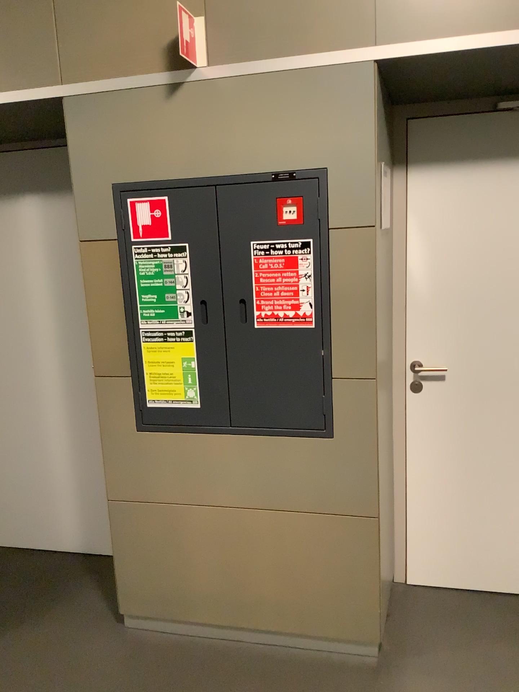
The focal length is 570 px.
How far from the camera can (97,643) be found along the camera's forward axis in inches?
89.8

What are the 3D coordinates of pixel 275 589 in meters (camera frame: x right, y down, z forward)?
(0.07, 0.96, 2.19)

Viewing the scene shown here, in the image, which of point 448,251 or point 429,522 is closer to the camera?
point 448,251

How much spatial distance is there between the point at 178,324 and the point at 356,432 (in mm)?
737

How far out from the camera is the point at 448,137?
2.18 metres

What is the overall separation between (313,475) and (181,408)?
0.54 metres

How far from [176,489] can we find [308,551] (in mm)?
548

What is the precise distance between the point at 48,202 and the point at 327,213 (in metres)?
1.43

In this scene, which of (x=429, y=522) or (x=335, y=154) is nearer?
(x=335, y=154)

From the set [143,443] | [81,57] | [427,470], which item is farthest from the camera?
[427,470]

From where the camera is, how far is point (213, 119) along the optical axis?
1885 mm

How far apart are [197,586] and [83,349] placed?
1.20m

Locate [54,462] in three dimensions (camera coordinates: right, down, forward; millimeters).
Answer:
(-1028, 623, 2891)

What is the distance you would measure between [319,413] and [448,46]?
1215mm

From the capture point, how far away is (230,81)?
1.85 metres

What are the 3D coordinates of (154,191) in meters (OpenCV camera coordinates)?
(-0.36, -0.50, 1.98)

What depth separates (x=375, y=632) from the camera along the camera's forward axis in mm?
2143

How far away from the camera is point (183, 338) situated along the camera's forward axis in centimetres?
206

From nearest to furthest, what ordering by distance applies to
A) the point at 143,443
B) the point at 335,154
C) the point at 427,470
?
the point at 335,154 → the point at 143,443 → the point at 427,470

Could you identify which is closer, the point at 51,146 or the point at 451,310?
the point at 451,310

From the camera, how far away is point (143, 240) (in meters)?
2.02

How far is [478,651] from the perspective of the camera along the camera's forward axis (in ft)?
7.04

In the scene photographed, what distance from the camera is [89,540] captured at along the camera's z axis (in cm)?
294
